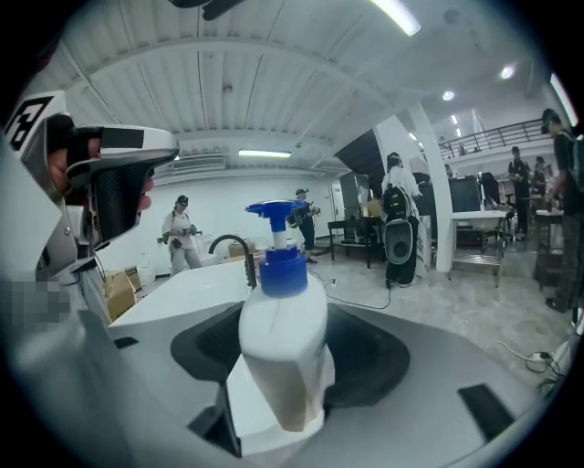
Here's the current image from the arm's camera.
> What's the length of the vector from the surface at (x=378, y=202) to the surface at (x=331, y=293)?
(1) 3.7 ft
(2) 6.0 ft
2
> Between the surface at (x=330, y=275) and the bathtub at pixel (x=173, y=287), what's the distance?
(1) 14.0 ft
(2) 6.5 ft
(3) 9.5 ft
(4) 20.5 ft
2
> Range to the surface at (x=226, y=159)?
(1) 10.3 ft
(2) 15.9 ft
1
> Camera-to-bathtub at pixel (x=173, y=287) range?
(1) 1.7 ft
(2) 2.7 ft
2
> is the camera less than 4 ft away from the surface at (x=359, y=160)
(1) Yes
(2) No
2
> I need to know which of the surface at (x=370, y=159) and the surface at (x=330, y=275) is farther from the camera.
(1) the surface at (x=330, y=275)
(2) the surface at (x=370, y=159)
2
> Please estimate how far the surface at (x=370, y=159) lies from the surface at (x=359, y=160).
(1) 0.9 ft
(2) 1.4 ft
1
